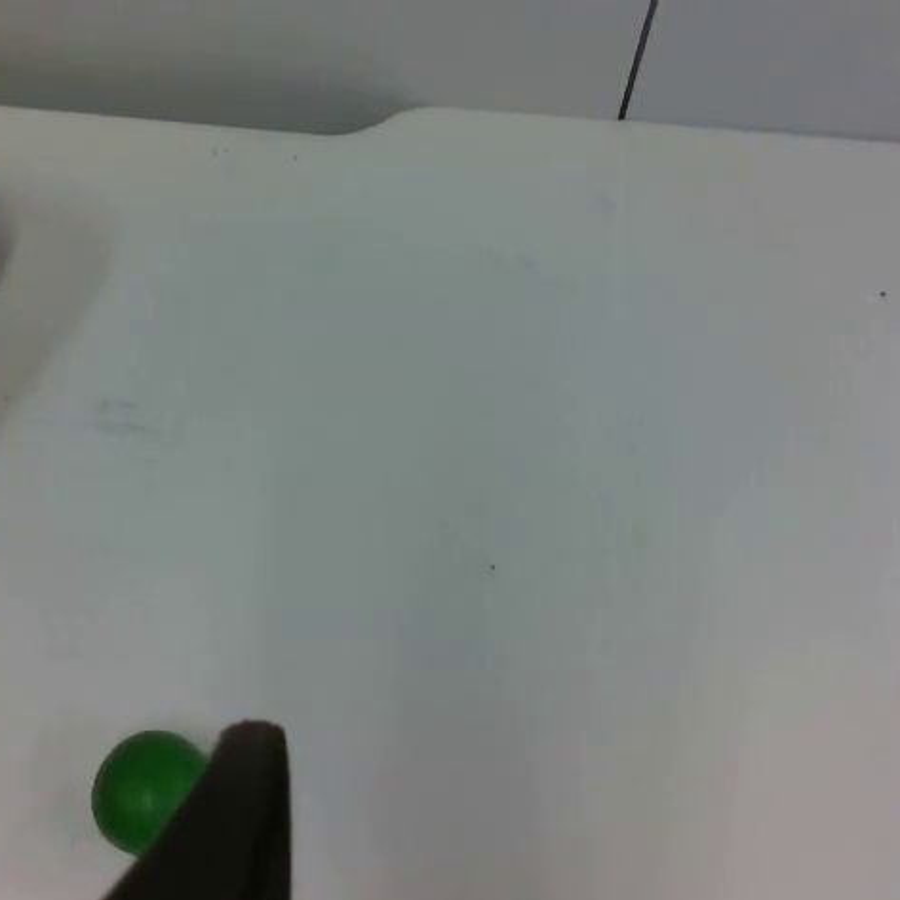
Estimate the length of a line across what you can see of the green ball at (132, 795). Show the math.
Real size: about 4.3 cm
Edges: (105, 835), (176, 734)
Apparent size = sqrt((176 - 105)^2 + (835 - 734)^2) = 123 px
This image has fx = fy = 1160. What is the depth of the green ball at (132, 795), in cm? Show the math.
Depth = focal length * real size / apparent size = 1160 * 4.3 / 123 = 40.6 cm
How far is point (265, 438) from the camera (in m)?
0.544
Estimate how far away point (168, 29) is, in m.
0.641
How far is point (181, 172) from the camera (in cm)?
63.9
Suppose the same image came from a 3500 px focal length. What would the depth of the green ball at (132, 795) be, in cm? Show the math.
Depth = focal length * real size / apparent size = 3500 * 4.3 / 123 = 122.4 cm
